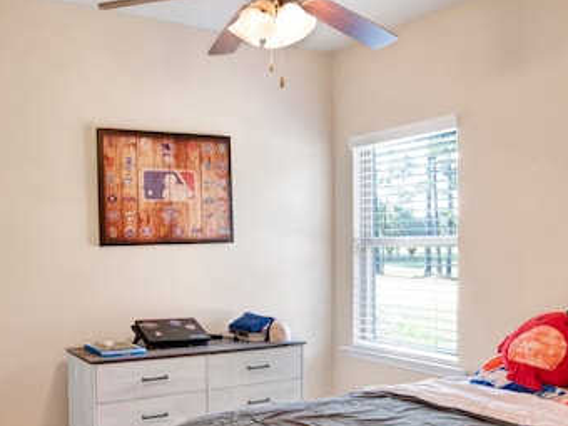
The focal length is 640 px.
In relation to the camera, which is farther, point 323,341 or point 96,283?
point 323,341

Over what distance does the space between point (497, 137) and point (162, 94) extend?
1962 millimetres

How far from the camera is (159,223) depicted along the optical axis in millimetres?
3883

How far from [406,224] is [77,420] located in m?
2.24

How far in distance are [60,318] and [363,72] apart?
2460 millimetres

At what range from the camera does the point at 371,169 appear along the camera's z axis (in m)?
4.34

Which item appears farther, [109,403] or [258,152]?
[258,152]

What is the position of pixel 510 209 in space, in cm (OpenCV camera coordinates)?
(118, -2, 336)

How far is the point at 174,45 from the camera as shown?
4.00m

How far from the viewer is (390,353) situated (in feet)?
13.3

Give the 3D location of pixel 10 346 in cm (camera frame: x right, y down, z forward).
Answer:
(-147, 72, 344)

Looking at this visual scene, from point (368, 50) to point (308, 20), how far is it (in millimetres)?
1967

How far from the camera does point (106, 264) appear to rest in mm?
3731

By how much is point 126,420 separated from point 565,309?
7.31ft

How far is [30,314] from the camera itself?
3.50 metres

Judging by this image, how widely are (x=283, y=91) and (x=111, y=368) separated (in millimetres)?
2197

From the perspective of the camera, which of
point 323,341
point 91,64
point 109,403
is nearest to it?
point 109,403

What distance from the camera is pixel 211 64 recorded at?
411cm

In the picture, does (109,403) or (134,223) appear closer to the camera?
(109,403)

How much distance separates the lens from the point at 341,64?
4533 millimetres

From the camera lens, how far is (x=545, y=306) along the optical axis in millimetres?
3154

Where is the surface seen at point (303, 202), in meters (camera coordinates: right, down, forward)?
(0.13, -0.07, 4.45)

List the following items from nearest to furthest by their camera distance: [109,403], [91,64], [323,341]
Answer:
1. [109,403]
2. [91,64]
3. [323,341]
